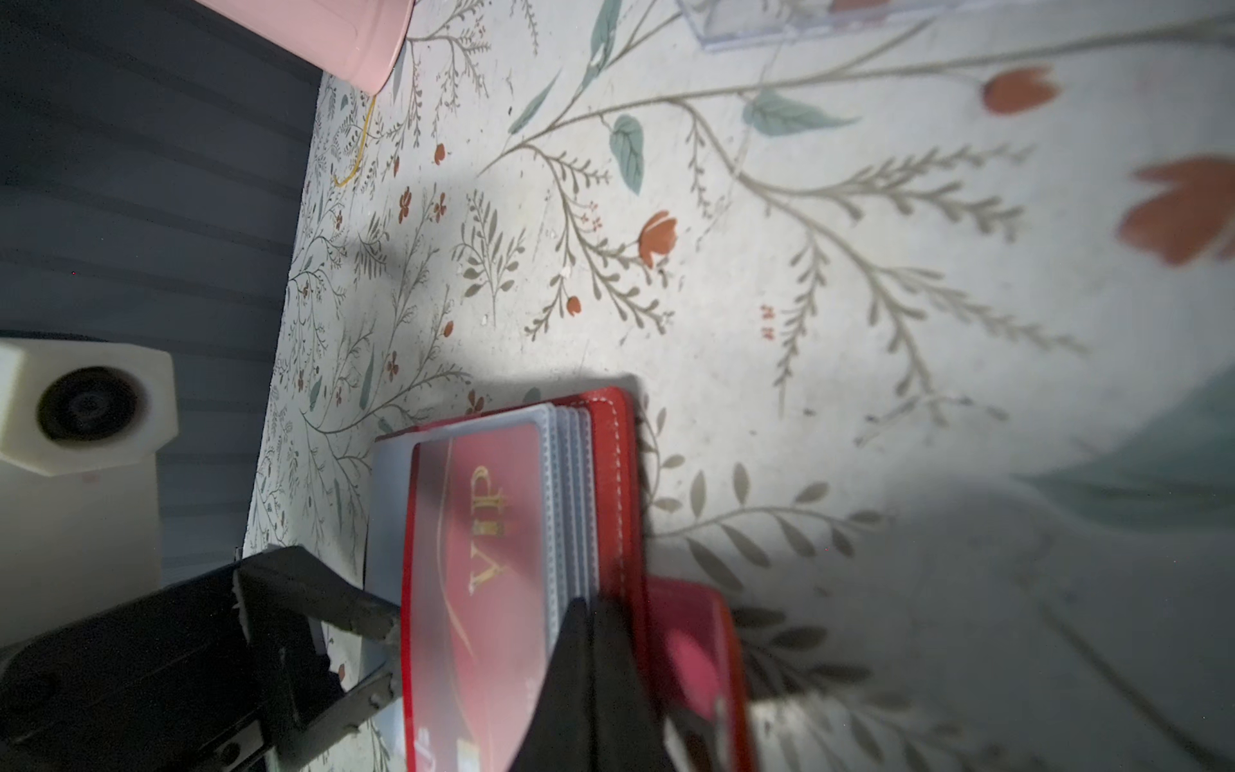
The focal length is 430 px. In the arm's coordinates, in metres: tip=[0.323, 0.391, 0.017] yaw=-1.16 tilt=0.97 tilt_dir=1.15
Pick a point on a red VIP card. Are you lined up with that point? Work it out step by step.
Red VIP card: at (473, 599)
Where the gripper would land if lowered straight down: (621, 619)
Error right in the image ≈ -0.028 m
Error up in the image ≈ 0.003 m
Image right, in the arm's axes = (cos(yaw), sin(yaw)) = (cos(-1.16), sin(-1.16)) = (0.399, -0.917)
Image up, in the arm's axes = (-sin(yaw), cos(yaw)) = (0.917, 0.399)
Move = error right · image right + error up · image up = -0.028 · (0.399, -0.917) + 0.003 · (0.917, 0.399) = (-0.008, 0.027) m
Goal = tip + move = (0.323, 0.391) + (-0.008, 0.027) = (0.315, 0.418) m
Length of the move = √((-0.008)² + 0.027²) = 0.028 m
Lined up (within 0.02 m)? 0.028 ≥ 0.02, so no
